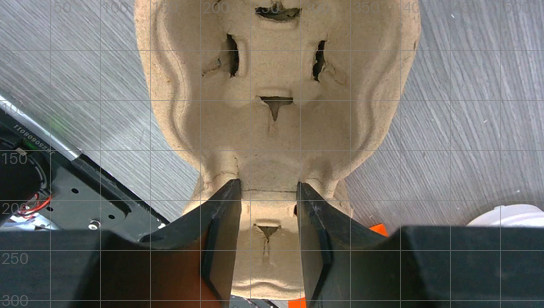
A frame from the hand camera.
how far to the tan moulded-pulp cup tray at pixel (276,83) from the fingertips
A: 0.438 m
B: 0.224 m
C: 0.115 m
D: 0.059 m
D
